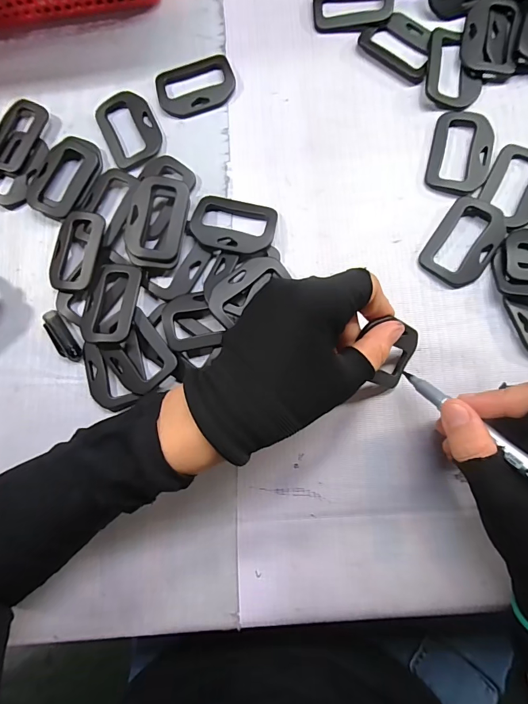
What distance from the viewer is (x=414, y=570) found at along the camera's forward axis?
0.826ft

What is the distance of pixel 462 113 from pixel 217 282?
0.714ft

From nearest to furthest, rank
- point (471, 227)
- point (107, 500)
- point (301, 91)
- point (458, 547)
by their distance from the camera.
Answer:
1. point (107, 500)
2. point (458, 547)
3. point (471, 227)
4. point (301, 91)

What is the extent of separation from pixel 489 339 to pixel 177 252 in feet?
0.741

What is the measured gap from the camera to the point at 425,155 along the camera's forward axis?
28.9 cm

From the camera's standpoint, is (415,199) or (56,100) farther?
(56,100)

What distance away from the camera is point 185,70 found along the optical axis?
12.36 inches

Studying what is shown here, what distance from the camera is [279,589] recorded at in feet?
0.845

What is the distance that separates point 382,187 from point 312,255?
0.243ft

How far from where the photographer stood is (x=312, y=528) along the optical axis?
26.0 centimetres

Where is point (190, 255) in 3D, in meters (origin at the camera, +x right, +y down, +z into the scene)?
(-0.055, -0.071, 0.290)

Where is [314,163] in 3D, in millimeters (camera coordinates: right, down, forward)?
(38, -142, 297)

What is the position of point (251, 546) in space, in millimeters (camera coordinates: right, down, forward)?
(-9, 130, 262)

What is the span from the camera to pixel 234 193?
29.8cm

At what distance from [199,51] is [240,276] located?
0.641ft

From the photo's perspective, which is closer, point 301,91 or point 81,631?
point 81,631

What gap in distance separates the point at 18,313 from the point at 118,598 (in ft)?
0.711

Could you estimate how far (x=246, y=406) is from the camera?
0.613 ft

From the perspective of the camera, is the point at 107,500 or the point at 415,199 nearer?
the point at 107,500

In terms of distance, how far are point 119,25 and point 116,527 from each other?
15.62 inches

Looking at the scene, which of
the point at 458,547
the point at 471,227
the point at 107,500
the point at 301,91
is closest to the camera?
the point at 107,500

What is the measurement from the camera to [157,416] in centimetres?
20.2

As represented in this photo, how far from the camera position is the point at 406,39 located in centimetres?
30.0
